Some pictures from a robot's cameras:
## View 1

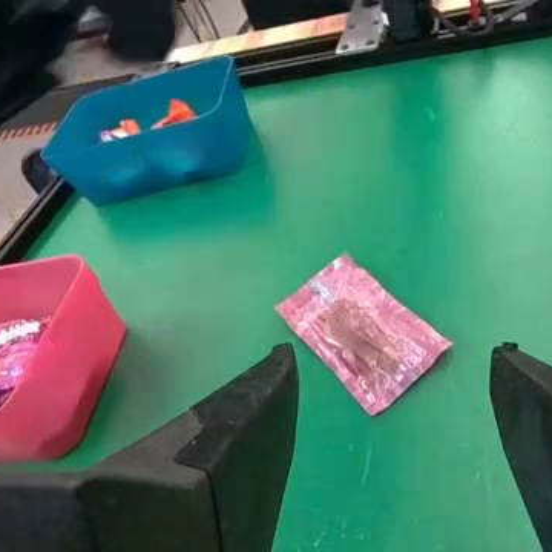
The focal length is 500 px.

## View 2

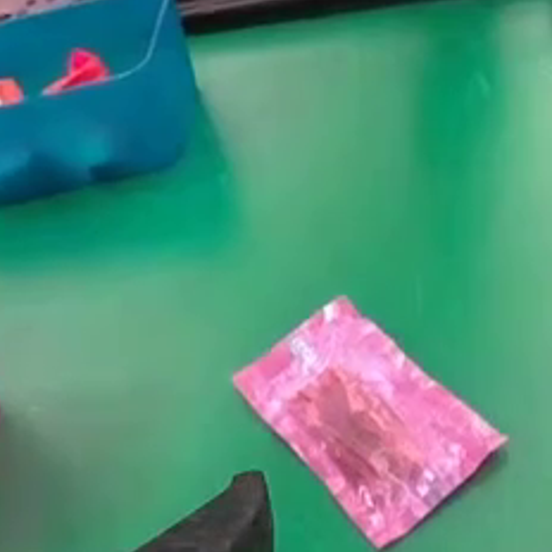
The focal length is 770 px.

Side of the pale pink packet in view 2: right.
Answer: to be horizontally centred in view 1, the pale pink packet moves left.
